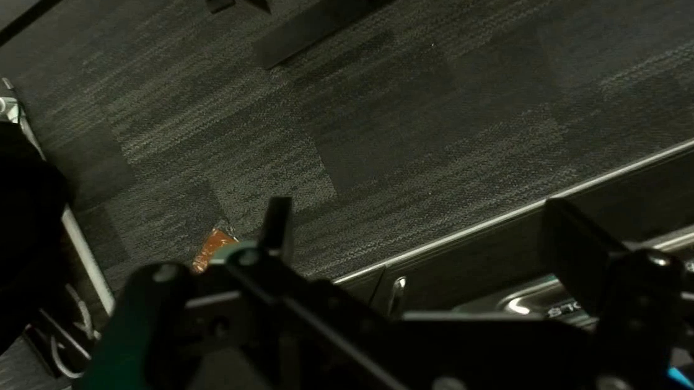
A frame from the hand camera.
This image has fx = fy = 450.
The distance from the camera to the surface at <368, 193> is 112.6 centimeters.
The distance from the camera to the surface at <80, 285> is 134.9 centimeters.
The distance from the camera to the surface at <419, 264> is 84.5 centimeters.
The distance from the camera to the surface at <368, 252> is 115.8 centimeters.
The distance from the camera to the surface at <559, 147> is 100.8 centimeters.
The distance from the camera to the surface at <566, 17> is 95.3 centimeters.
